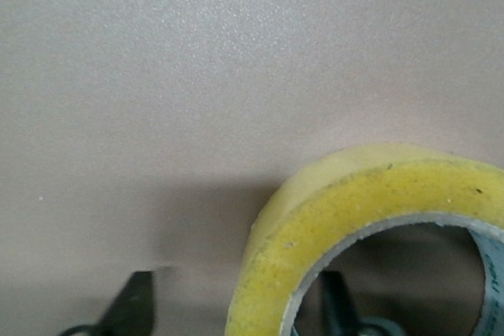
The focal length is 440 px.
Operator: From fingertips to the tape at column 406, row 190, what's the distance? Report lengths in centimetres. Number only.
Robot: 8.4
